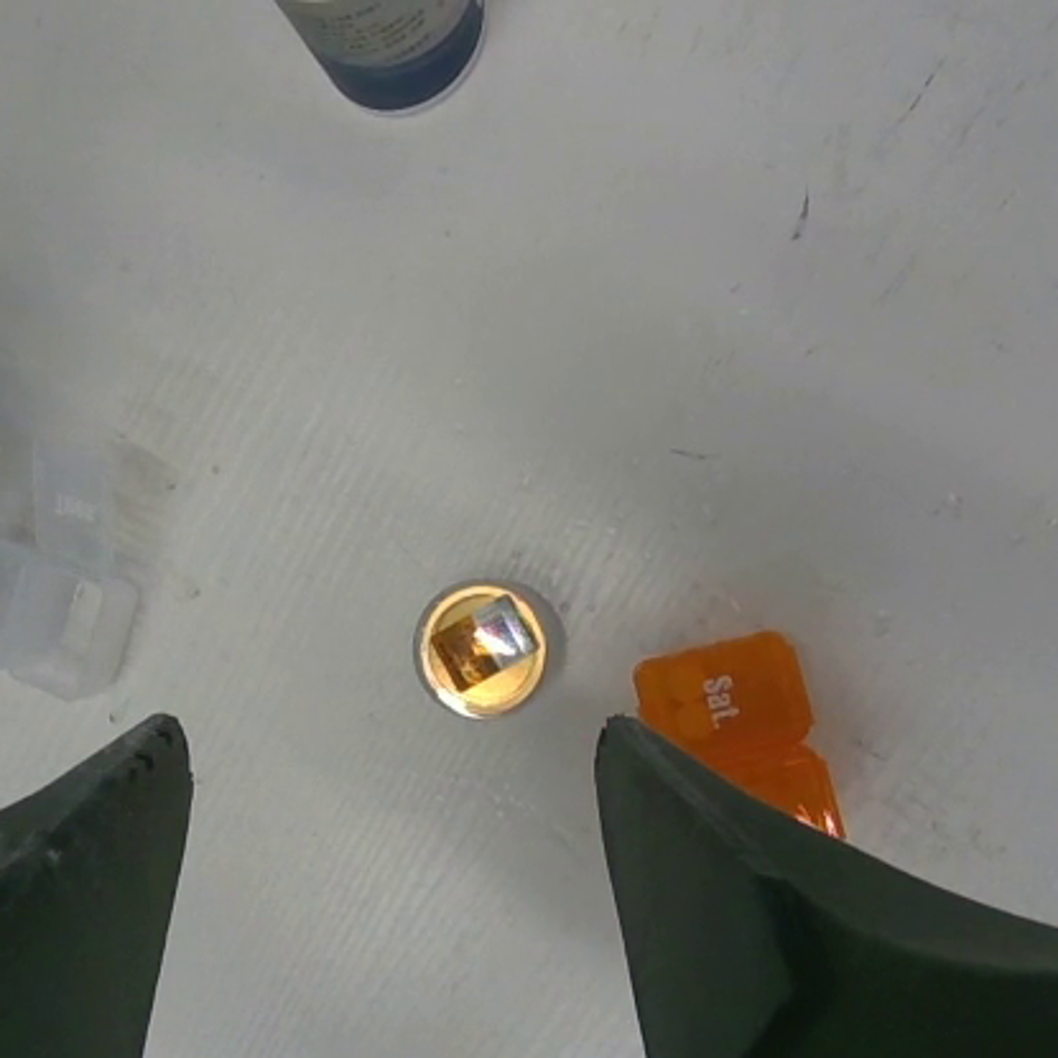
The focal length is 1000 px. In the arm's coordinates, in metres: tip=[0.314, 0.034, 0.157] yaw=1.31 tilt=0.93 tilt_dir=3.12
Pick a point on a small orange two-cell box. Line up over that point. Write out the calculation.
Small orange two-cell box: pixel (732, 702)
Going straight down, the gripper lands at: (541, 689)
Gap right in the picture: about 0.050 m
Gap up in the picture: about -0.001 m
Picture right, in the arm's axes = (cos(yaw), sin(yaw)) = (cos(1.31), sin(1.31)) = (0.258, 0.966)
Picture up, in the arm's axes = (-sin(yaw), cos(yaw)) = (-0.966, 0.258)
Move = gap right * picture right + gap up * picture up = 0.050 * (0.258, 0.966) + (-0.001) * (-0.966, 0.258) = (0.014, 0.048) m
New position = tip + move = (0.314, 0.034) + (0.014, 0.048) = (0.328, 0.082) m
Distance to move = sqrt(0.014^2 + 0.048^2) = 0.050 m
Already lined up (within 0.02 m)? 0.050 >= 0.02, so no
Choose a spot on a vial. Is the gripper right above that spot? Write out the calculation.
Vial: pixel (391, 52)
Going straight down, the gripper lands at: (541, 689)
Gap right in the picture: about -0.035 m
Gap up in the picture: about 0.171 m
Picture right, in the arm's axes = (cos(yaw), sin(yaw)) = (cos(1.31), sin(1.31)) = (0.258, 0.966)
Picture up, in the arm's axes = (-sin(yaw), cos(yaw)) = (-0.966, 0.258)
Move = gap right * picture right + gap up * picture up = -0.035 * (0.258, 0.966) + 0.171 * (-0.966, 0.258) = (-0.174, 0.010) m
New position = tip + move = (0.314, 0.034) + (-0.174, 0.010) = (0.140, 0.044) m
Distance to move = sqrt((-0.174)^2 + 0.010^2) = 0.174 m
Lined up (within 0.02 m)? 0.174 >= 0.02, so no
